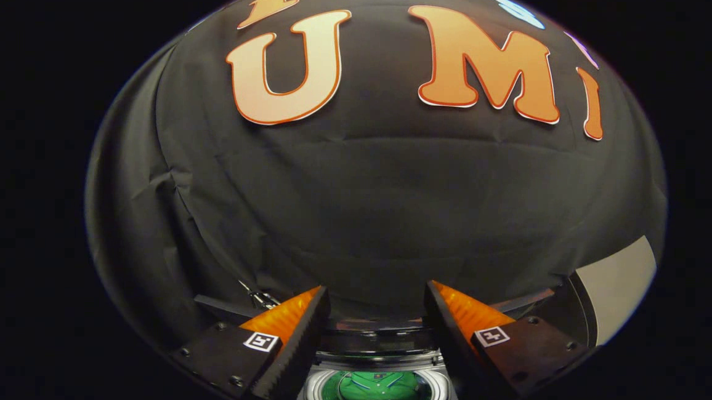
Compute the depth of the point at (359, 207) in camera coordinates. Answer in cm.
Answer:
47.6 centimetres
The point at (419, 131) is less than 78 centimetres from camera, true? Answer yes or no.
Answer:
yes
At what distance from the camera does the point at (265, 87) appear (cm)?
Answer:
34.2 centimetres
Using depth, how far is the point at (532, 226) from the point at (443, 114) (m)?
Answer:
0.452 metres
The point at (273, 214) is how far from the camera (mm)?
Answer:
541 millimetres
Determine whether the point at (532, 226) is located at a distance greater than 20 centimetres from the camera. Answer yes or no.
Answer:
yes
